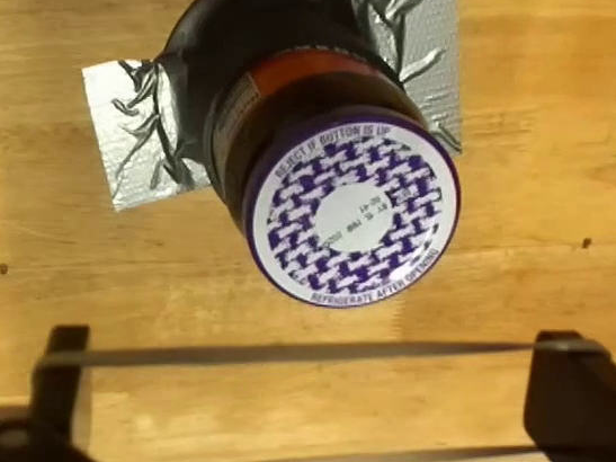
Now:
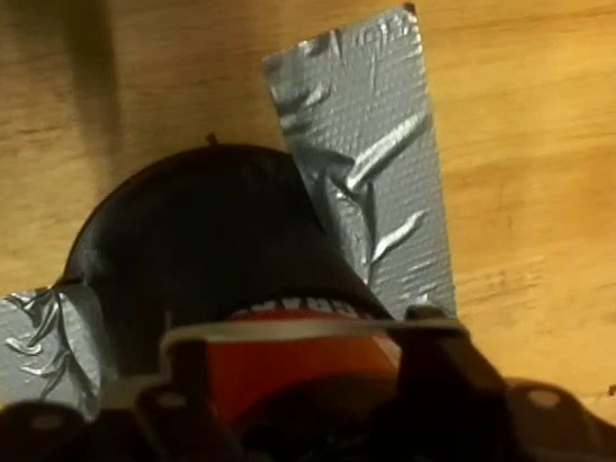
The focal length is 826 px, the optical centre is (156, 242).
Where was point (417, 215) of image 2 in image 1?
[436, 51]
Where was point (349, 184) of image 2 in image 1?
[387, 13]
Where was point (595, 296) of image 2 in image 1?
[576, 152]
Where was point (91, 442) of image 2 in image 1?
on the gripper
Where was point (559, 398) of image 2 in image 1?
on the gripper
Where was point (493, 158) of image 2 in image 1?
[502, 12]
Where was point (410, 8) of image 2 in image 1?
out of view
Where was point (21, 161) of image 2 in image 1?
out of view
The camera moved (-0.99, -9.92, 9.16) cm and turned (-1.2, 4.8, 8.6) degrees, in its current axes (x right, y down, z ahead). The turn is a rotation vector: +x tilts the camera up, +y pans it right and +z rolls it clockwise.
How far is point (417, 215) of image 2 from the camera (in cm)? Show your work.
In image 1: (436, 51)
Lens distortion: small
Corrected for the turn = (436, 51) rotated by (1.2, -4.8, -8.6) degrees = (330, 3)
Parallax in y = 3 - 215 = -212 px
Pixels from centre = 3 - 242 = -239 px
Depth = (focal length · move down - pixels from centre · move ahead) / parallax = (826 · (-9.92) - (-239) · 9.16) / (-212) = (-8193.92 - (-2189.24)) / (-212) = -6004.68 / (-212) = 28.3 cm
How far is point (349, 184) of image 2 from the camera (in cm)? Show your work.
In image 1: (387, 13)
Lens distortion: small
Corrected for the turn = (387, 13) rotated by (1.2, -4.8, -8.6) degrees = (278, -28)
Parallax in y = -28 - 184 = -212 px
Pixels from centre = -28 - 242 = -270 px
Depth = (focal length · move down - pixels from centre · move ahead) / parallax = (826 · (-9.92) - (-270) · 9.16) / (-212) = (-8193.92 - (-2473.2)) / (-212) = -5720.72 / (-212) = 27.0 cm
